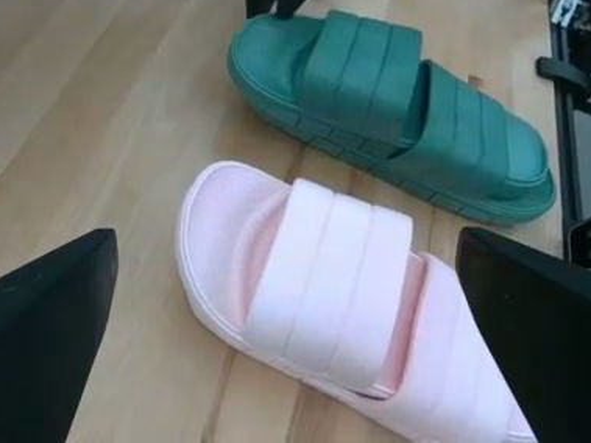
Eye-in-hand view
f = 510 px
Input: What left/right and up/down correction puts the pink slide at pixel (345, 278) dead ahead of the jaws, in inches?
Output: Right: 1.6 inches, then down: 3.4 inches.
Input: Give me the range from the camera to the pink slide at pixel (345, 278). I need it in inches.
Output: 10.1 inches.
